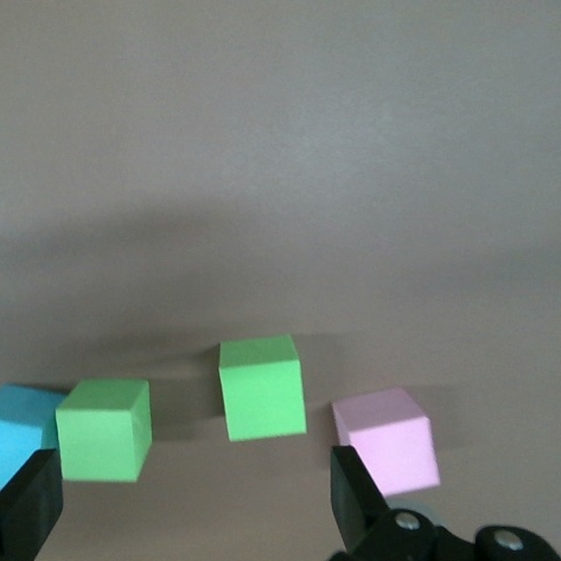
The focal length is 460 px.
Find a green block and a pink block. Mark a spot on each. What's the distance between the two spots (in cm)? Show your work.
Green block: at (103, 415), depth: about 34.9 cm
Pink block: at (383, 424), depth: about 35.6 cm
Difference in the image plane: about 21.6 cm
Depth difference = 35.6 - 34.9 = 0.7 cm
Straight-line distance = sqrt(difference in the image plane^2 + depth difference^2) = sqrt(21.6^2 + 0.7^2) = 21.6 cm
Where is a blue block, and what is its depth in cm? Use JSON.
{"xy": [12, 426], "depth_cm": 35.4}
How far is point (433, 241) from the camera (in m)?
0.38
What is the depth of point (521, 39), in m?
0.35
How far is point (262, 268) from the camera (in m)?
0.39
